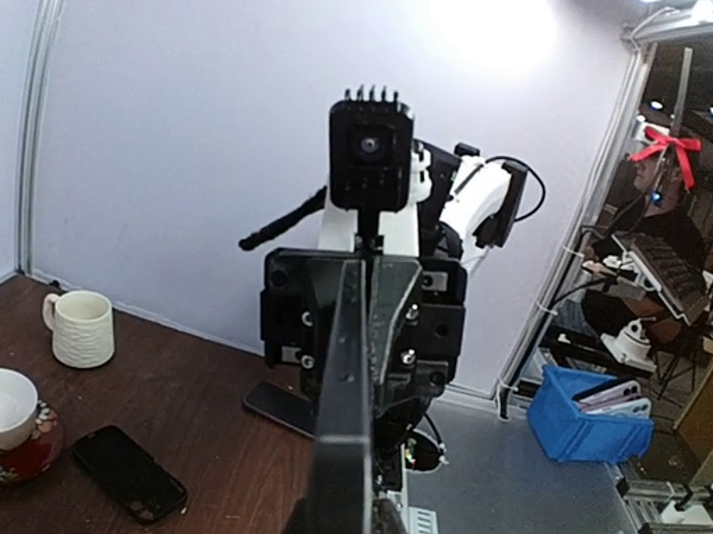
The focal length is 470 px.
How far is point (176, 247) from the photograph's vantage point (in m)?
0.814

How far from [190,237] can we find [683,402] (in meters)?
3.639

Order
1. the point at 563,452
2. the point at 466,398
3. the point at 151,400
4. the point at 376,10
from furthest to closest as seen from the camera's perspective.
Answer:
the point at 466,398, the point at 563,452, the point at 376,10, the point at 151,400

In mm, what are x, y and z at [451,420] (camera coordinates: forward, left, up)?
(779, -167, -266)

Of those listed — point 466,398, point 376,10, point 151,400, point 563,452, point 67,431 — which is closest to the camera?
point 67,431

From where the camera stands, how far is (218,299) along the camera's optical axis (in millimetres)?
840

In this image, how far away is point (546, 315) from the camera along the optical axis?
809mm

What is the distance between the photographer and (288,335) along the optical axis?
0.239m

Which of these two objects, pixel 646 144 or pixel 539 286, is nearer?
pixel 646 144

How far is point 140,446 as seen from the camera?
1.688 ft

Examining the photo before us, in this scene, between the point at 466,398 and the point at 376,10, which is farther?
the point at 466,398

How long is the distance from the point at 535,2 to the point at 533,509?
78.9 cm

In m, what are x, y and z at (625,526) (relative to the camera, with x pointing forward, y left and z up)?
(0.606, -0.447, -0.421)

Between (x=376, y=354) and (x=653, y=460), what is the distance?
2768 mm

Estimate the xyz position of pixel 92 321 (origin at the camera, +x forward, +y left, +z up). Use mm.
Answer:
(597, 377, -77)

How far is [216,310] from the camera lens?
0.848 meters

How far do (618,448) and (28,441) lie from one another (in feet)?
3.108

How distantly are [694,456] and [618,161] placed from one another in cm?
263.1

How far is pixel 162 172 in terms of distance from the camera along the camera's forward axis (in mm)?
769

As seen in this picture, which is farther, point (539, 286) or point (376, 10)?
point (539, 286)

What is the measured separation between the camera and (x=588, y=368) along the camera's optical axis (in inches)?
48.59

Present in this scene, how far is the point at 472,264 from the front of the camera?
582mm

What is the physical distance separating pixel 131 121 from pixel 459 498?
0.813m
